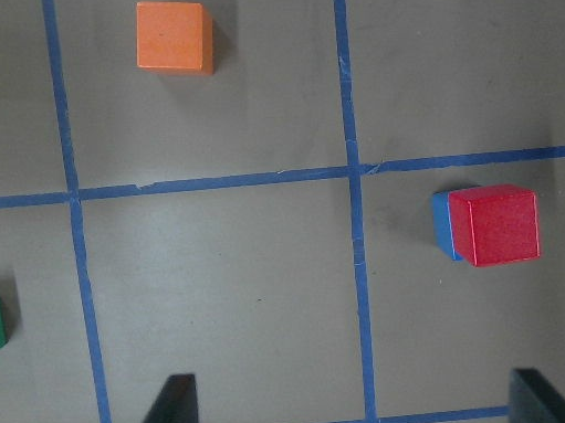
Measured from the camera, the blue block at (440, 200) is 0.43 m away.
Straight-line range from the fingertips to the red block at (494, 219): 0.24 m.
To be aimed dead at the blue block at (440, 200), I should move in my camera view up.
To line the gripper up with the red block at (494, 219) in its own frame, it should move 0.12 m to the right and 0.02 m up.
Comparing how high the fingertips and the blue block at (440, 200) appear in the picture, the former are lower.
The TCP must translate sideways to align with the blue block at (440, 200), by 0.09 m to the right.
